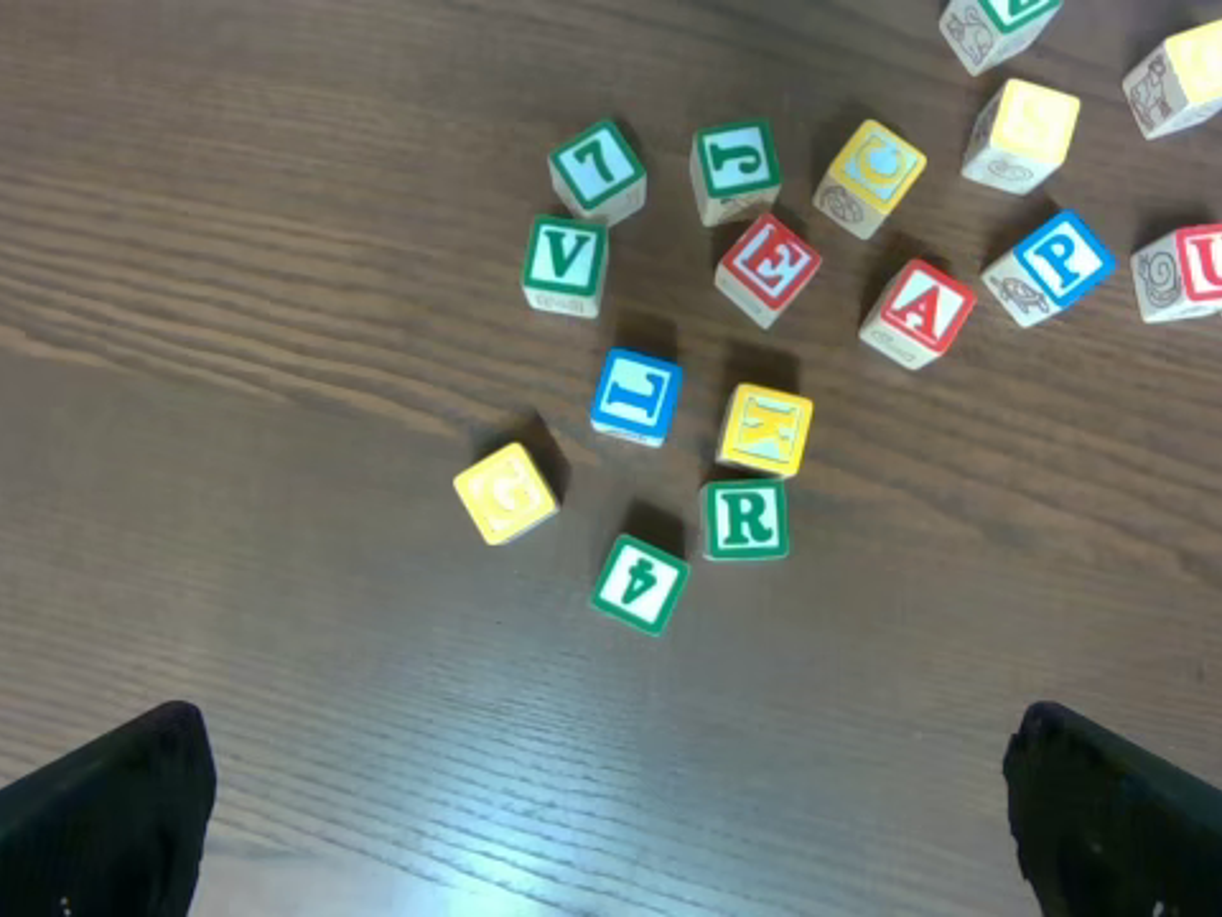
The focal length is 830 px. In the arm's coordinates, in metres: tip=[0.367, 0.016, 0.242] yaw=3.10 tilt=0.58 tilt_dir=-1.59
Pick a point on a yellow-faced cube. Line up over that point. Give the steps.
Yellow-faced cube: pixel (507, 497)
Spot straight below the gripper: (606, 616)
Gap right in the picture ≈ -0.038 m
Gap up in the picture ≈ 0.046 m
Picture right, in the arm's axes = (cos(yaw), sin(yaw)) = (cos(3.10), sin(3.10)) = (-0.999, 0.042)
Picture up, in the arm's axes = (-sin(yaw), cos(yaw)) = (-0.042, -0.999)
Move = gap right × picture right + gap up × picture up = -0.038 × (-0.999, 0.042) + 0.046 × (-0.042, -0.999) = (0.036, -0.048) m
Target = tip + move = (0.367, 0.016) + (0.036, -0.048) = (0.403, -0.032) m
Length of the move = √(0.036² + (-0.048)²) = 0.060 m
Already lined up (within 0.02 m)? 0.060 ≥ 0.02, so no
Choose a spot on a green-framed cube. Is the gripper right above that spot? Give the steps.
Green-framed cube: pixel (637, 594)
Spot straight below the gripper: (606, 616)
Gap right in the picture ≈ 0.012 m
Gap up in the picture ≈ 0.010 m
Picture right, in the arm's axes = (cos(yaw), sin(yaw)) = (cos(3.10), sin(3.10)) = (-0.999, 0.042)
Picture up, in the arm's axes = (-sin(yaw), cos(yaw)) = (-0.042, -0.999)
Move = gap right × picture right + gap up × picture up = 0.012 × (-0.999, 0.042) + 0.010 × (-0.042, -0.999) = (-0.012, -0.009) m
Target = tip + move = (0.367, 0.016) + (-0.012, -0.009) = (0.355, 0.007) m
Length of the move = √((-0.012)² + (-0.009)²) = 0.015 m
Lined up (within 0.02 m)? 0.015 < 0.02, so yes
